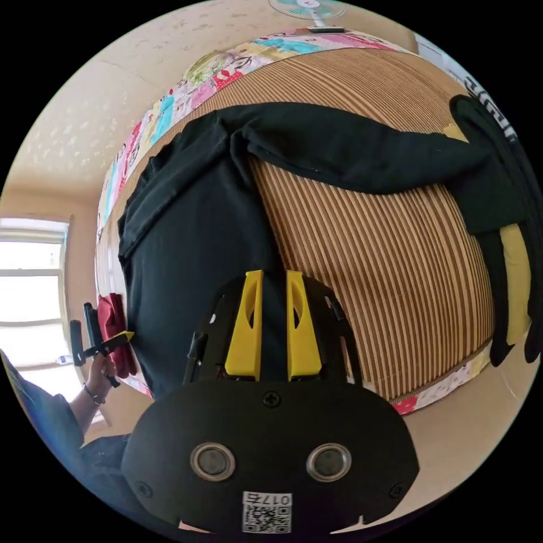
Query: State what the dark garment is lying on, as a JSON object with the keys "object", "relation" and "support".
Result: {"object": "dark garment", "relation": "on", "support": "brown striped mat"}
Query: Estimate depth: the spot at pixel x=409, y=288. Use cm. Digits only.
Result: 11.2
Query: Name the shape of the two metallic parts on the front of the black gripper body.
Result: Round
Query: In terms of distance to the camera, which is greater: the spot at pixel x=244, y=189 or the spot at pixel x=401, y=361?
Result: spot at pixel x=244, y=189
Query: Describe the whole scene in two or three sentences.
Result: A black gripper with two yellow fingers hovers over a dark garment spread on a brown striped surface with a colourful patterned border. A bright window and a person's arm are at the left, and a fan is visible at the top. Another black device with yellow parts reaches in from the right.
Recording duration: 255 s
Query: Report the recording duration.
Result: 255 s
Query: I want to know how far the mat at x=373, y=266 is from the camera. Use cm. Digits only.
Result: 12.8
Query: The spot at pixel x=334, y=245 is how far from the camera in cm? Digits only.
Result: 14.5
